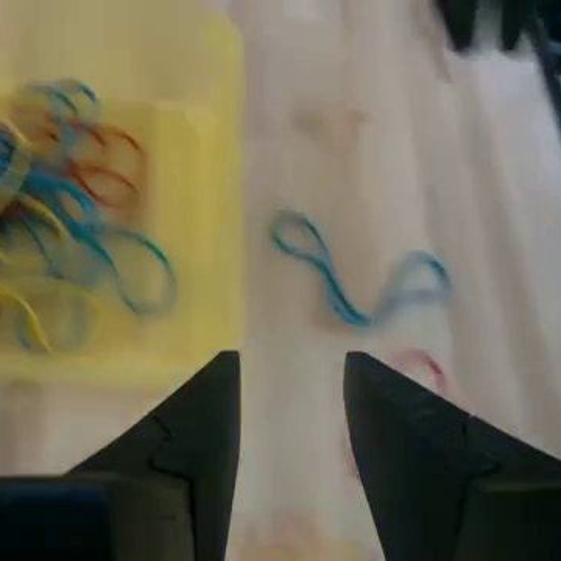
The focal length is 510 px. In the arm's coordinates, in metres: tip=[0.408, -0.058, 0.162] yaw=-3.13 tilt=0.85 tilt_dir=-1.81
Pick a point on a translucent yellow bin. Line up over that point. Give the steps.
Translucent yellow bin: at (153, 49)
Going straight down, the gripper lands at: (185, 462)
Error right in the image ≈ -0.038 m
Error up in the image ≈ 0.245 m
Image right, in the arm's axes = (cos(yaw), sin(yaw)) = (cos(-3.13), sin(-3.13)) = (-1.000, -0.012)
Image up, in the arm's axes = (-sin(yaw), cos(yaw)) = (0.012, -1.000)
Move = error right × image right + error up × image up = -0.038 × (-1.000, -0.012) + 0.245 × (0.012, -1.000) = (0.041, -0.245) m
Goal = tip + move = (0.408, -0.058) + (0.041, -0.245) = (0.449, -0.303) m
Distance to move = √(0.041² + (-0.245)²) = 0.248 m
Lined up already (within 0.02 m)? 0.248 ≥ 0.02, so no
